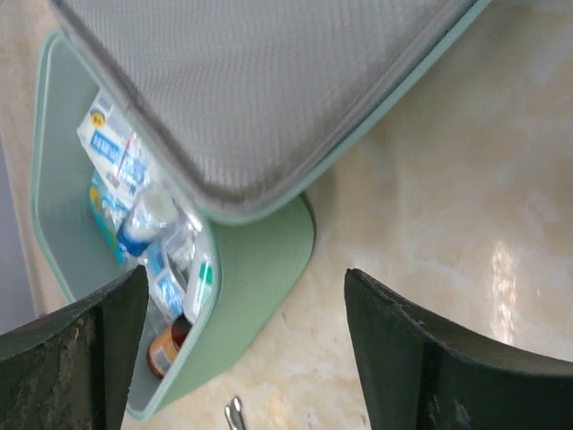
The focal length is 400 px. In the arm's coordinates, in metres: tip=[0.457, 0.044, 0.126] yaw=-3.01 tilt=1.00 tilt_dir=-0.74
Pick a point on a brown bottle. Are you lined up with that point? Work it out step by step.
Brown bottle: pixel (168, 342)
Where the gripper would land if lowered straight down: (380, 237)
Offset right in the image ≈ -0.153 m
Offset up in the image ≈ -0.104 m
Image right, in the arm's axes = (cos(yaw), sin(yaw)) = (cos(-3.01), sin(-3.01)) = (-0.991, -0.131)
Image up, in the arm's axes = (-sin(yaw), cos(yaw)) = (0.131, -0.991)
Move = offset right * image right + offset up * image up = -0.153 * (-0.991, -0.131) + (-0.104) * (0.131, -0.991) = (0.138, 0.123) m
Target = tip + move = (0.457, 0.044) + (0.138, 0.123) = (0.595, 0.167) m
Distance to move = sqrt(0.138^2 + 0.123^2) = 0.185 m
Lined up (within 0.02 m)? 0.185 >= 0.02, so no
